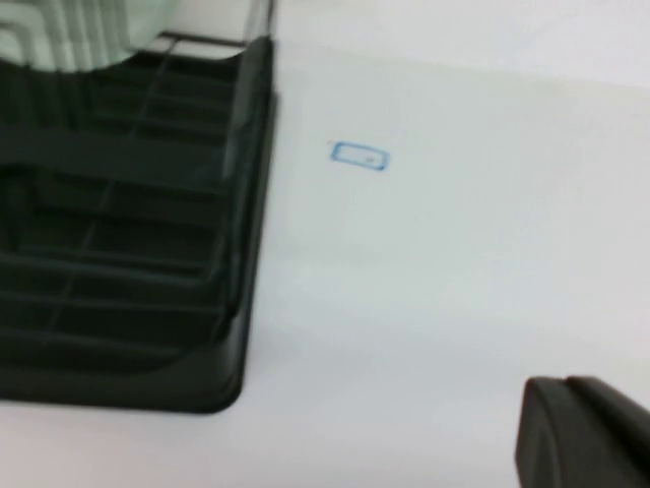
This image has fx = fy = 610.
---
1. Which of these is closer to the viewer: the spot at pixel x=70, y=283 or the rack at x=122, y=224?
The spot at pixel x=70, y=283 is nearer the lens.
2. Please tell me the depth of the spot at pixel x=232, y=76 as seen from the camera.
The camera is 0.432 meters from the spot at pixel x=232, y=76.
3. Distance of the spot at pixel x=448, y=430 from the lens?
Approximately 0.279 meters.
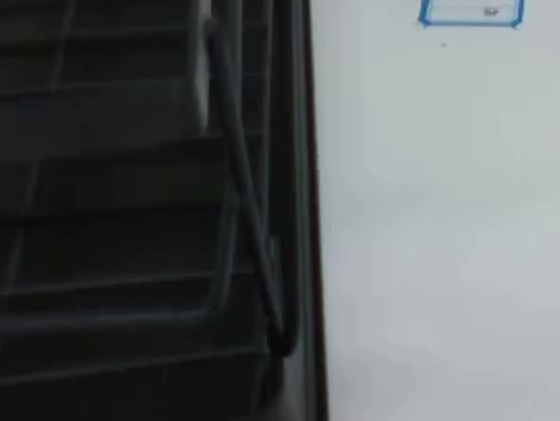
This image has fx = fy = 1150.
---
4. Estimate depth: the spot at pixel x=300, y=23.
Looks like 0.413 meters.
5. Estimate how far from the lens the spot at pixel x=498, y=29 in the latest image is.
Somewhere near 0.408 meters.
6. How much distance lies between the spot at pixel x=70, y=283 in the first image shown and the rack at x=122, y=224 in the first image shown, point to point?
The distance is about 0.069 meters.
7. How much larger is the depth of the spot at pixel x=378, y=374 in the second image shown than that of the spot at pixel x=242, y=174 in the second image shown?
The spot at pixel x=378, y=374 in the second image shown is 0.067 meters farther back.
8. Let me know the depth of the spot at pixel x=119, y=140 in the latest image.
0.204 meters.
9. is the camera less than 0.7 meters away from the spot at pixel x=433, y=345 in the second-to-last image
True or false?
True.
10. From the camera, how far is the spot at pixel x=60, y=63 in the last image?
0.385 meters, roughly.
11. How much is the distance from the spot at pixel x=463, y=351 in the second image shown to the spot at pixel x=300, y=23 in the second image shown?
~0.154 meters
